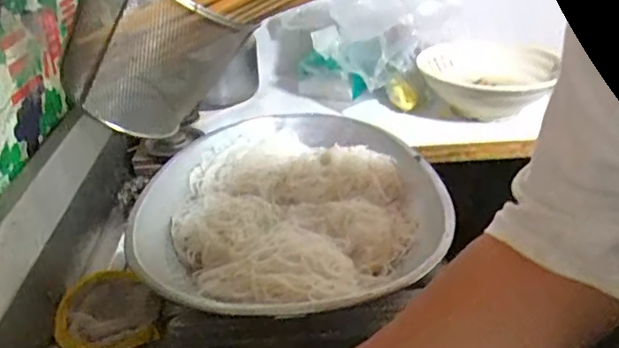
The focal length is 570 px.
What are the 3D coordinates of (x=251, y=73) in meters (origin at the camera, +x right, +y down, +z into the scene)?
(-0.091, -0.157, 0.896)

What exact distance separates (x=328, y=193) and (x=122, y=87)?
0.259 metres

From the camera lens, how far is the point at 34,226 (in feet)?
1.645

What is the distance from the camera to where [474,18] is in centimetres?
86.7

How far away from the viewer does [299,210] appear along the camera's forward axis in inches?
23.60

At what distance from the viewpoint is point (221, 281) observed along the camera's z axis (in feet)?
1.663

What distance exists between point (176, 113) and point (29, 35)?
21.5 cm

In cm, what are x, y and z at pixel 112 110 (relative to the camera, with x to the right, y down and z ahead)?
(-15.6, -5.0, 45.5)

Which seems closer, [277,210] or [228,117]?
[277,210]

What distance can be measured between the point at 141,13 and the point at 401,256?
0.313 m

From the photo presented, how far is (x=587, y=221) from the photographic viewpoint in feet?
1.050

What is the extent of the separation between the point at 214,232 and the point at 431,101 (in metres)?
0.415

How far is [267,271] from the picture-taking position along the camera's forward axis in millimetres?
496

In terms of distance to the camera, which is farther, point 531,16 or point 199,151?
point 531,16

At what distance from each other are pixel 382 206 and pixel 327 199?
5.9 centimetres

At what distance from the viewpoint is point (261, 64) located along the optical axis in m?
0.902

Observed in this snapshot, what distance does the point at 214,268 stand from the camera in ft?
1.740

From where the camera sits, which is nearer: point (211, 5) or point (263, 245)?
point (211, 5)

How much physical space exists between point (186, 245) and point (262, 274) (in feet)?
0.352

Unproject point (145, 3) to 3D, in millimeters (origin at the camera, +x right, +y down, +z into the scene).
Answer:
(-116, -120, 405)

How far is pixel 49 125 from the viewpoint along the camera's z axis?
0.607 meters

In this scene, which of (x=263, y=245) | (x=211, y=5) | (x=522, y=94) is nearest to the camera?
(x=211, y=5)

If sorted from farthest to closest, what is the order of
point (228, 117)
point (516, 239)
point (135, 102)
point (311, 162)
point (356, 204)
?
1. point (228, 117)
2. point (311, 162)
3. point (356, 204)
4. point (135, 102)
5. point (516, 239)
